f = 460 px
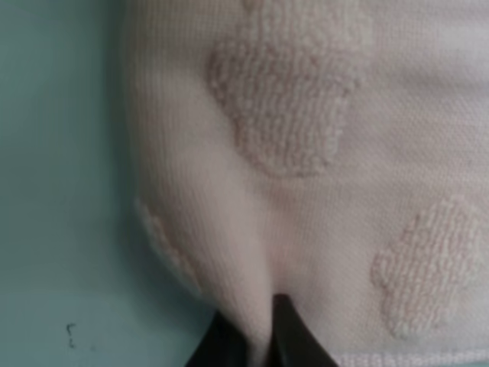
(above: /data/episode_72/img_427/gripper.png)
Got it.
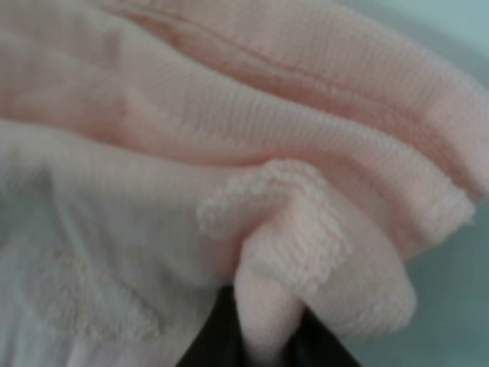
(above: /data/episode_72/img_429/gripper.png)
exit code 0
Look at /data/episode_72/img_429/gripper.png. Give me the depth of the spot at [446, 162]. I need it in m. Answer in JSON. {"value_m": 0.102}
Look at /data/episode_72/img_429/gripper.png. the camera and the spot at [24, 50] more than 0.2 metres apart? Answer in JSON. {"value": false}
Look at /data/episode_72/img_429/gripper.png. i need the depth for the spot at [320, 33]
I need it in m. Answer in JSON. {"value_m": 0.098}
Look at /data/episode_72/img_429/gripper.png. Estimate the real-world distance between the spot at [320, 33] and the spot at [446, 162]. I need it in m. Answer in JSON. {"value_m": 0.039}
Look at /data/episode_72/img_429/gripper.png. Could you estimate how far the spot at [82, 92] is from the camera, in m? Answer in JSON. {"value_m": 0.111}
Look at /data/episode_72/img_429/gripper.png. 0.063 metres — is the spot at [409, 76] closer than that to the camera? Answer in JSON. {"value": false}
